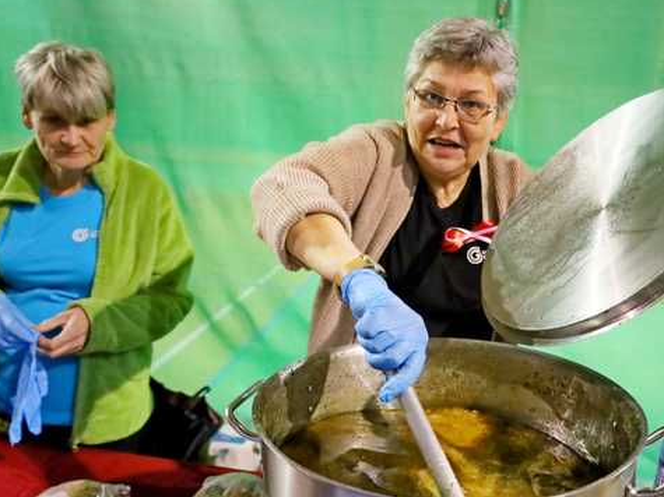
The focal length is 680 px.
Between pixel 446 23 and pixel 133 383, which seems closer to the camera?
pixel 446 23

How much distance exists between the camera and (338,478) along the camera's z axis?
0.88 m

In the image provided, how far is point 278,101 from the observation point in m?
2.14

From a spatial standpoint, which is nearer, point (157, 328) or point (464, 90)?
point (464, 90)

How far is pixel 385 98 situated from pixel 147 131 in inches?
31.1

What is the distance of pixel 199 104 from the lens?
2.20m

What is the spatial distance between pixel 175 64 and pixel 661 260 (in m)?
1.75

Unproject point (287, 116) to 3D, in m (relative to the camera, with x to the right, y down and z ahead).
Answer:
(-0.14, -0.41, 2.15)

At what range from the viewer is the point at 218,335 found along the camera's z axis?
240 cm

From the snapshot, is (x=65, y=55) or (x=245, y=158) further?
(x=245, y=158)

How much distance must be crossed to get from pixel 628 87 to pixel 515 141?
0.35 meters

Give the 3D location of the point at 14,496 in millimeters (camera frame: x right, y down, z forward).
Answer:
(-520, 407, 1167)

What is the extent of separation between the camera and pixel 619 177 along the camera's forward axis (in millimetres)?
987

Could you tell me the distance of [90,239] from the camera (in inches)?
67.1

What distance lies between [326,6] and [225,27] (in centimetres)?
32

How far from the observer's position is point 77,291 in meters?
1.71

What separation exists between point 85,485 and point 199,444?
3.41 feet

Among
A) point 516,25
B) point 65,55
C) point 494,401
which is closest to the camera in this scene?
point 494,401

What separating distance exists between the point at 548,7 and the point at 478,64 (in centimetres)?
73

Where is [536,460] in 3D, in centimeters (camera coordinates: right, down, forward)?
(29, 31, 98)

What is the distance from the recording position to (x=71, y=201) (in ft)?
5.59

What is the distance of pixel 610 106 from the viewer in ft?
6.29

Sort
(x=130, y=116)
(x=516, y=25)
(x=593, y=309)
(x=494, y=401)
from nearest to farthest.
1. (x=593, y=309)
2. (x=494, y=401)
3. (x=516, y=25)
4. (x=130, y=116)
